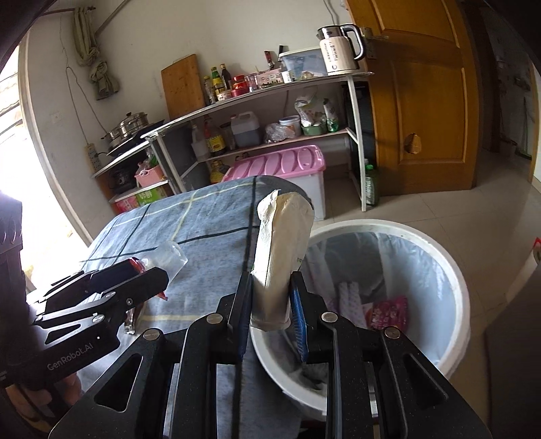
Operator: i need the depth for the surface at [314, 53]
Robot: The distance from the camera to the surface at [314, 53] is 75.9 centimeters.
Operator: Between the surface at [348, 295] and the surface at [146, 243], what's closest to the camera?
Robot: Looking at the surface at [348, 295] and the surface at [146, 243], the camera sits closer to the surface at [348, 295].
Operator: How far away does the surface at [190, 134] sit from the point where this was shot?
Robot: From the viewpoint of this photo, the surface at [190, 134] is 126.8 centimeters away.
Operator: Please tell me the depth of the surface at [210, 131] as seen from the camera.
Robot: From the lens, the surface at [210, 131] is about 117.0 centimeters away.
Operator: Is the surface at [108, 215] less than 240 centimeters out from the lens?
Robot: Yes.
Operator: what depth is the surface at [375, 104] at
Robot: From where the picture was taken, the surface at [375, 104] is about 81.1 centimeters away.
